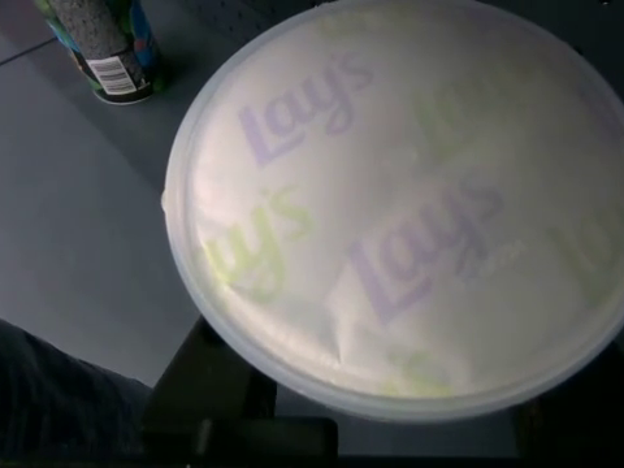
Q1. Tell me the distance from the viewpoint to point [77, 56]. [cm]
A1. 33.4 cm

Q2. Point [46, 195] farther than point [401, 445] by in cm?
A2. 11.6 cm

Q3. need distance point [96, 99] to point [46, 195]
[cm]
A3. 10.6 cm

